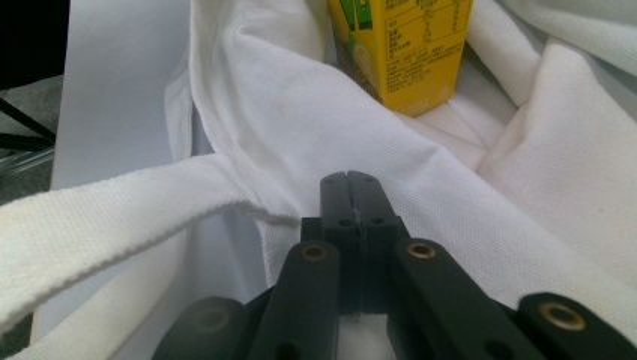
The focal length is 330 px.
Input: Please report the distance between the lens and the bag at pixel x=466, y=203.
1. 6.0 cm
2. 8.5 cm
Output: 2.
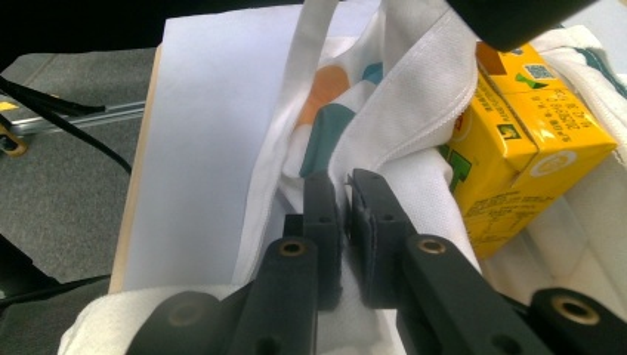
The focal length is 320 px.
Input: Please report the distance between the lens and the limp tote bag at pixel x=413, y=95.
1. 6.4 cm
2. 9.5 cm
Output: 2.
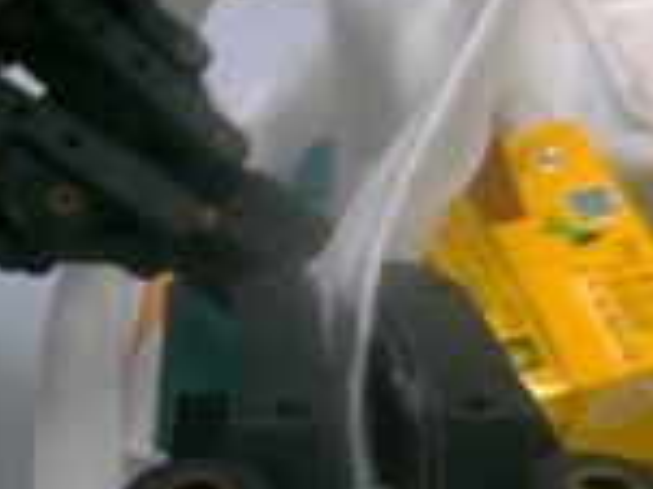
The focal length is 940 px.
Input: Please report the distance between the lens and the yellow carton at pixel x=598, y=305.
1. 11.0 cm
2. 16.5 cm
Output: 2.
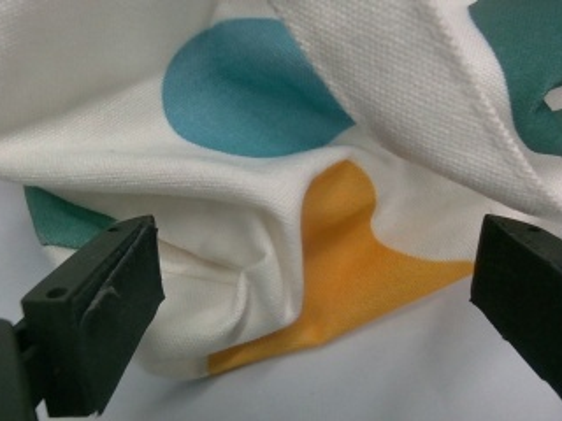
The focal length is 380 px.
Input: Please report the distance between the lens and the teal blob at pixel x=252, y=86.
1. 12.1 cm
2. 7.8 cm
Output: 1.
